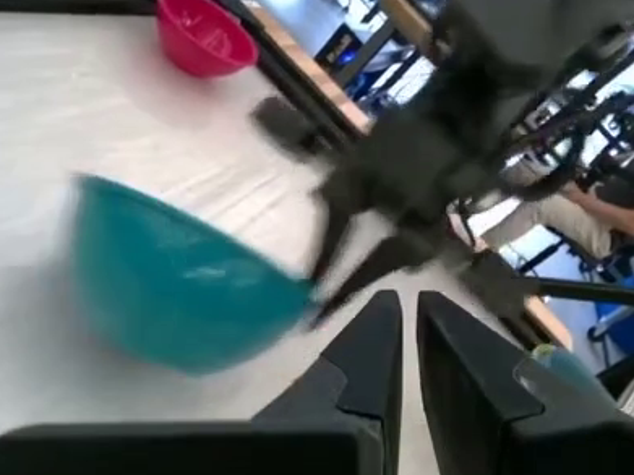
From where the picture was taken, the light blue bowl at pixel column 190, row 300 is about 24 centimeters away.
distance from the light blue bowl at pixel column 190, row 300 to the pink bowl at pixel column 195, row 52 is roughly 39 centimeters
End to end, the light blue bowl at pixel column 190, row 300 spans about 11 centimeters.
